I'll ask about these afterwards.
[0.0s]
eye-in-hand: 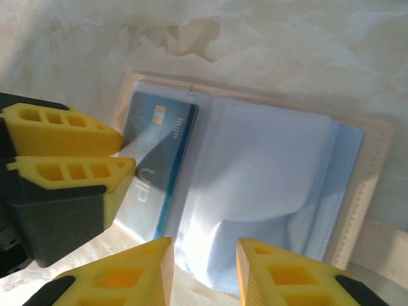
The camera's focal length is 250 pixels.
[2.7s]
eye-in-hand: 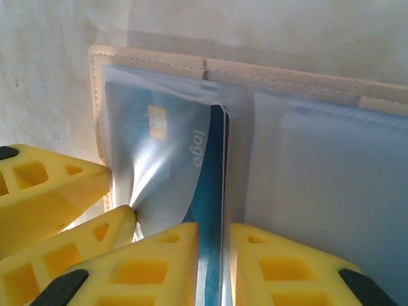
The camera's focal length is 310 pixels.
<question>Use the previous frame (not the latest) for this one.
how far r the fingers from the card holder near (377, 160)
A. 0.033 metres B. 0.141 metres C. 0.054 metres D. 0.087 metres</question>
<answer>D</answer>
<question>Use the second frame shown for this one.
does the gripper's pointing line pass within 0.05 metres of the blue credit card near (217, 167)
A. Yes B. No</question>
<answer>A</answer>
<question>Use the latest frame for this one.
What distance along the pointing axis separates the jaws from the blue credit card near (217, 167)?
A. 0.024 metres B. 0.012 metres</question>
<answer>B</answer>
